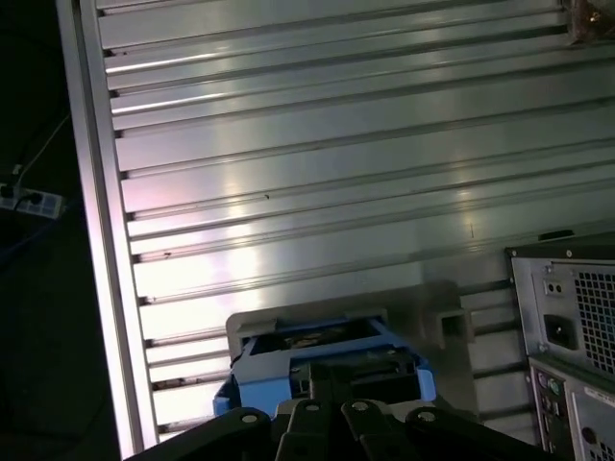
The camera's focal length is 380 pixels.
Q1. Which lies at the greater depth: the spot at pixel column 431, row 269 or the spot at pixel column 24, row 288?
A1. Of the spot at pixel column 431, row 269 and the spot at pixel column 24, row 288, the more distant from the viewpoint is the spot at pixel column 24, row 288.

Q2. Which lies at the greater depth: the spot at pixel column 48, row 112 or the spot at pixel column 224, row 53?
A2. Of the spot at pixel column 48, row 112 and the spot at pixel column 224, row 53, the more distant from the viewpoint is the spot at pixel column 48, row 112.

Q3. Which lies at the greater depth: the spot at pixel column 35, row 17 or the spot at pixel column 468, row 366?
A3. Of the spot at pixel column 35, row 17 and the spot at pixel column 468, row 366, the more distant from the viewpoint is the spot at pixel column 35, row 17.

